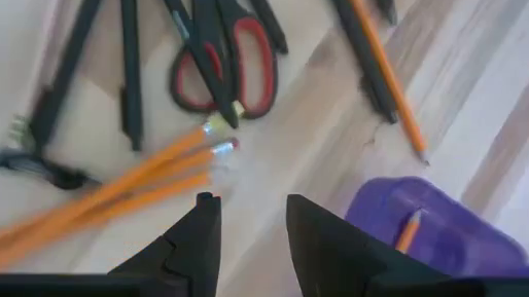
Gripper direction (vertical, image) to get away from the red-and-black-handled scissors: down.
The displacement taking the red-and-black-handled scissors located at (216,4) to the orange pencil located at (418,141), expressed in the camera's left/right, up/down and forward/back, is 15.6 cm to the right, 9.1 cm down and 3.6 cm forward.
